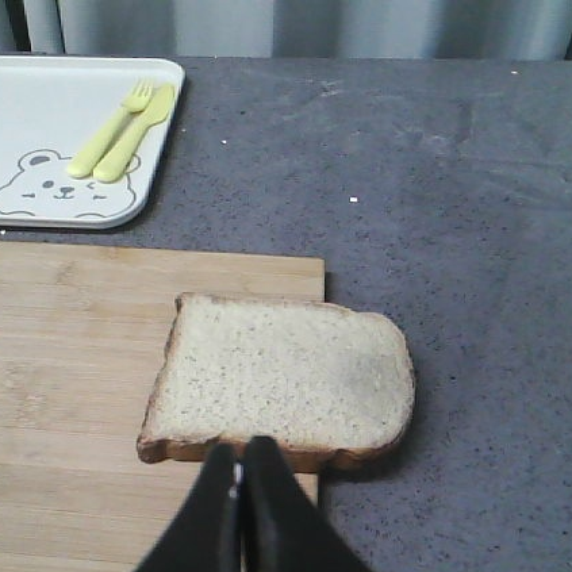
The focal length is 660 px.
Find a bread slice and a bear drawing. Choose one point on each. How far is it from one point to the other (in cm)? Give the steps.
Bread slice: pixel (311, 375), depth ≈ 35.7 cm
Bear drawing: pixel (41, 189), depth ≈ 53.7 cm
Offset in the image plane ≈ 23.7 cm
Depth offset = 53.7 − 35.7 = 18.0 cm
Distance = √(offset in the image plane² + depth offset²) = √(23.7² + 18.0²) = 29.8 cm
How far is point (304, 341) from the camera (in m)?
0.373
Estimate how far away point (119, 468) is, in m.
0.339
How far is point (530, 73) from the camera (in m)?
0.657
